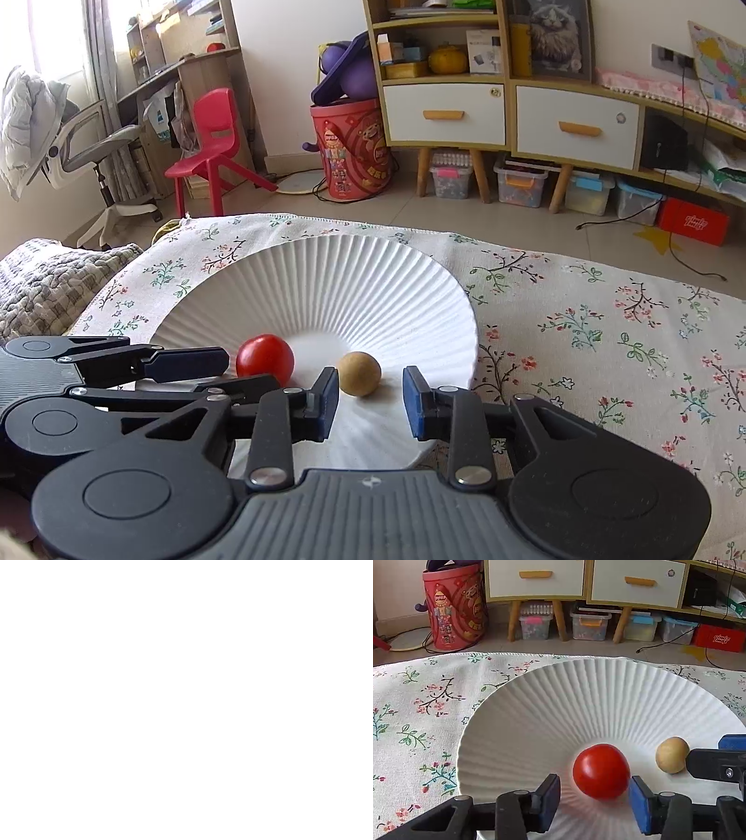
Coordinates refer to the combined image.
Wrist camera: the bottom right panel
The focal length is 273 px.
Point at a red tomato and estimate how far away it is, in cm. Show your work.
Position in the image: (602, 771)
Edges: (589, 747), (614, 800)
Size in pixels = sqrt((614 - 589)^2 + (800 - 747)^2) = 59 px
Actual size ≈ 3.7 cm
Distance = focal length * actual size / size in pixels = 273 * 3.7 / 59 = 17.1 cm
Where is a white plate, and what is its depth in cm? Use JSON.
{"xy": [530, 711], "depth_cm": 20.8}
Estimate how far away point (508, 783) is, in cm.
15.7
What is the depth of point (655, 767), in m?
0.20
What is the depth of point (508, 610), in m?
1.04
